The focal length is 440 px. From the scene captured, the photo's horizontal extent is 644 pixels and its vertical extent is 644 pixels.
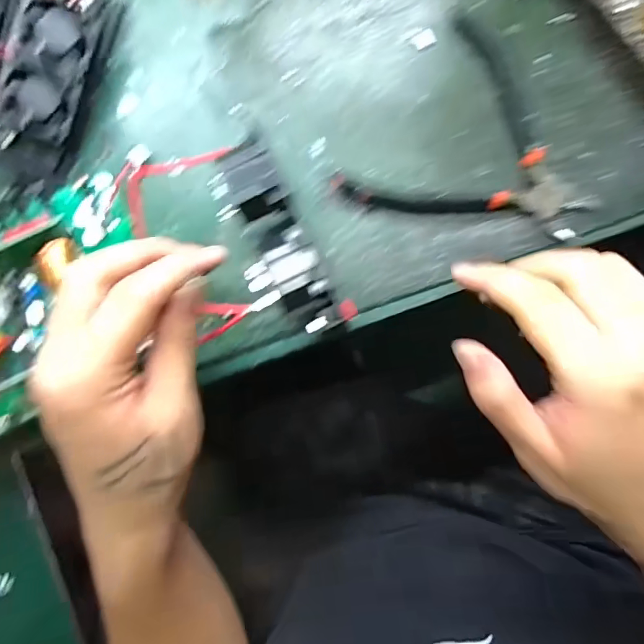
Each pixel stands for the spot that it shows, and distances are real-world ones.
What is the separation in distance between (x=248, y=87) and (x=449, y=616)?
368 mm

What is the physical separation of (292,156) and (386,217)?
2.89 inches

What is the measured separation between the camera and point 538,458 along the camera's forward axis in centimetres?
20.7

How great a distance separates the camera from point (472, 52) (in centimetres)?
29.0

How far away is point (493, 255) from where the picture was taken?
0.29 m

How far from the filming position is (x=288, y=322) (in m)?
0.29

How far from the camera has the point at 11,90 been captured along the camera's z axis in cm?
26.8

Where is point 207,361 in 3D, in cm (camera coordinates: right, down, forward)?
(-7.8, 2.7, 29.1)

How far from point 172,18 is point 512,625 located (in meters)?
0.45

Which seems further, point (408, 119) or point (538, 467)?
point (408, 119)

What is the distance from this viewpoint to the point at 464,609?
28.6cm

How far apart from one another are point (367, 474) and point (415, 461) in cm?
5.0

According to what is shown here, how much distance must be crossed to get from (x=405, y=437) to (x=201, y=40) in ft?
1.28

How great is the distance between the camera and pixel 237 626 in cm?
30.4

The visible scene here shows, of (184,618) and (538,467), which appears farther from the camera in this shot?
(184,618)

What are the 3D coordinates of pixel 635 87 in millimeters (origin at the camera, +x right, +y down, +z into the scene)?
(181, -136, 278)

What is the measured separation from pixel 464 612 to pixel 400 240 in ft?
0.79

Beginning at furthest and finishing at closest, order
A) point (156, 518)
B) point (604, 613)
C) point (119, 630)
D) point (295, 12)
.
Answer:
point (295, 12), point (604, 613), point (119, 630), point (156, 518)

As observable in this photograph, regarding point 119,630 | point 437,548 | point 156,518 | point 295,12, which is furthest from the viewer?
point 437,548

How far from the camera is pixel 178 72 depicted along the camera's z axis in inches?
11.88

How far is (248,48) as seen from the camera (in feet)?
0.99

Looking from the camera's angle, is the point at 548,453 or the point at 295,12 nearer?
the point at 548,453

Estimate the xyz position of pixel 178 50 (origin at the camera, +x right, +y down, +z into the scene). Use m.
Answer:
(-0.099, -0.185, 0.303)
